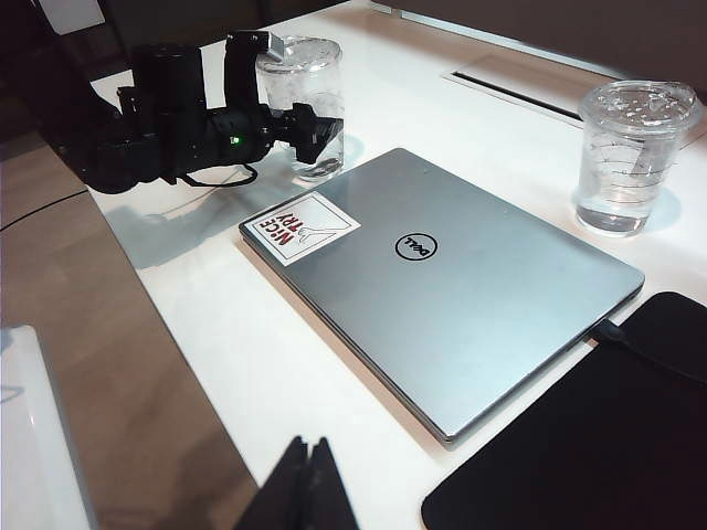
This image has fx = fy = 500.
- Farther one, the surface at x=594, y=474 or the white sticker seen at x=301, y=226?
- The white sticker seen at x=301, y=226
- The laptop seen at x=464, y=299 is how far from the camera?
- About 42.6 centimeters
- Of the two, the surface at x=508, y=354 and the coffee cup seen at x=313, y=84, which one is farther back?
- The coffee cup seen at x=313, y=84
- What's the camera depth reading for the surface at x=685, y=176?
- About 55.3 centimeters
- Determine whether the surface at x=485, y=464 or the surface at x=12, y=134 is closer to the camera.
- The surface at x=485, y=464
